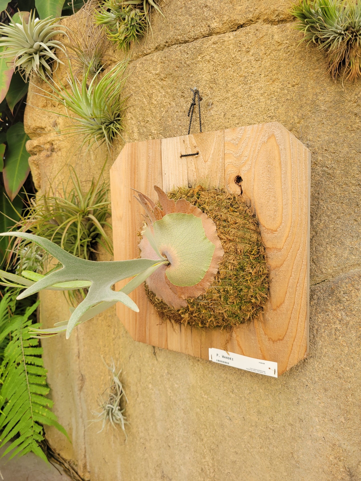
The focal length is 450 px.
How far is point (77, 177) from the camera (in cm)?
87.2
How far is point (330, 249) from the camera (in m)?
0.59
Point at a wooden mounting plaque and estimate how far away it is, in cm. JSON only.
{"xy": [274, 213], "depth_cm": 57.2}
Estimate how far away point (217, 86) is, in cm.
67.1
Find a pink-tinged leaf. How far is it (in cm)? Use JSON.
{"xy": [16, 160], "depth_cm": 100.0}
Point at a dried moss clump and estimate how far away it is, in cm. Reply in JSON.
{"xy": [233, 269], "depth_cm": 57.2}
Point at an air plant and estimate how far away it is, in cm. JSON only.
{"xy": [63, 228], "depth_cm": 80.6}
